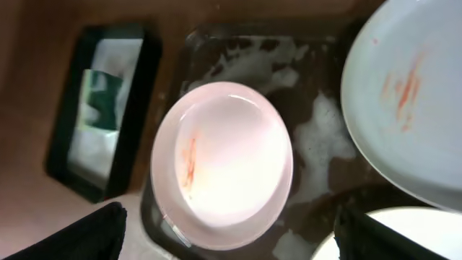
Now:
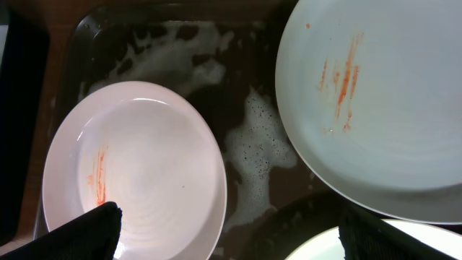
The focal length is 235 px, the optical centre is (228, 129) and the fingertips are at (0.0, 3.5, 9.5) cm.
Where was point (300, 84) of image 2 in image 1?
[363, 90]
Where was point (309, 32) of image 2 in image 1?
[376, 47]
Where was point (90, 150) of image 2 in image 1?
[186, 133]
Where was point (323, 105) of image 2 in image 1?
[383, 108]
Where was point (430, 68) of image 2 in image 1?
out of view
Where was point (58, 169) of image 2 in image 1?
[163, 145]
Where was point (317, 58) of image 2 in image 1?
[382, 69]
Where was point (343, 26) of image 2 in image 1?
[408, 42]
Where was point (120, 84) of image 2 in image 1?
[213, 84]
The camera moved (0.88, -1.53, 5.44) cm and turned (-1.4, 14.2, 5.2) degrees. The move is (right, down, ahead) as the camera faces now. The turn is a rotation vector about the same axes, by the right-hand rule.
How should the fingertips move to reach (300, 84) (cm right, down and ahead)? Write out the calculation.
In image 1: (363, 90)
Lens distortion: small
Without the rotation = (363, 90) rotated by (1.4, -14.2, -5.2) degrees = (291, 80)
Disparity in x = 291 - 300 = -9 px, too small to triangulate
Estimated depth ≈ 17.3 cm
Right of the camera = (x - centre x) * depth / focal length = (300 - 228) * 17.3 / 235 = 5.3 cm
Down from the camera = (y - centre y) * depth / focal length = (84 - 129) * 17.3 / 235 = -3.3 cm
From the fingertips = (right, down, depth) - fingertips = (5.3, -3.3, 17.3) - (0.0, 3.5, 9.5) = (5.3, -6.8, 7.8) cm
Between the fingers? no
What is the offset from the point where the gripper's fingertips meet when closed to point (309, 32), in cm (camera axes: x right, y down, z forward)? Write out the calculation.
In image 1: (376, 47)
Lens distortion: small, but the shift is too small to rely on once the turn is undone
Estimated depth ≈ 16.8 cm
Right of the camera = (x - centre x) * depth / focal length = (309 - 228) * 16.8 / 235 = 5.8 cm
Down from the camera = (y - centre y) * depth / focal length = (32 - 129) * 16.8 / 235 = -6.9 cm
From the fingertips = (right, down, depth) - fingertips = (5.8, -6.9, 16.8) - (0.0, 3.5, 9.5) = (5.8, -10.4, 7.3) cm
Between the fingers? no
